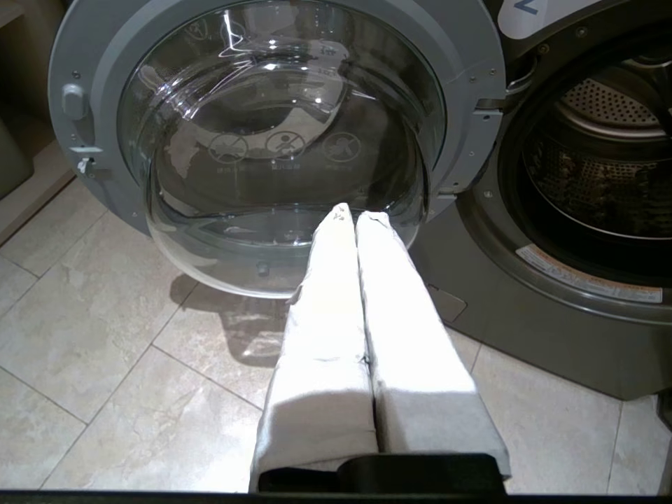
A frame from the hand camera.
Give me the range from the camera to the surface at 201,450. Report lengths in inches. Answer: Approximately 36.4 inches.
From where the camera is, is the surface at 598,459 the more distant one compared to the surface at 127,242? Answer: No
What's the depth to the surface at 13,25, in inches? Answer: 36.3 inches or so.
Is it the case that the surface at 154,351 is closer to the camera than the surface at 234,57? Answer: No
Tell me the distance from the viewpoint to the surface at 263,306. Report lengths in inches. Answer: 42.6 inches from the camera.
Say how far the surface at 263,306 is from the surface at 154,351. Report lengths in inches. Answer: The distance is about 10.5 inches.
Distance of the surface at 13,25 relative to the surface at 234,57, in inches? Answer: Straight line: 32.6 inches.
